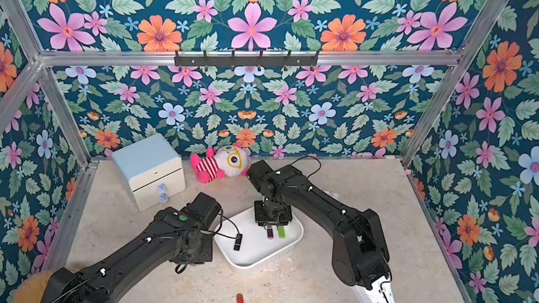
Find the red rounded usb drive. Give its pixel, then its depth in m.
(240, 297), 0.901 m
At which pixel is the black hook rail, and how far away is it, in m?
(258, 60), 0.942 m
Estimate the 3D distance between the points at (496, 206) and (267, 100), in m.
0.690
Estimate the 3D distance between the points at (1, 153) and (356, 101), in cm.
103.6
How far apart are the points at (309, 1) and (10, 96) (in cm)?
78.2
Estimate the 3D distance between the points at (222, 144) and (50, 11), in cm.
63.3
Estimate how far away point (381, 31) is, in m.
0.914
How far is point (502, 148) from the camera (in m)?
0.841
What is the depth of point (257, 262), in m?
0.902
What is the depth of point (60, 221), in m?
1.114
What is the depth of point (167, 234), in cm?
58.4
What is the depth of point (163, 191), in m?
1.054
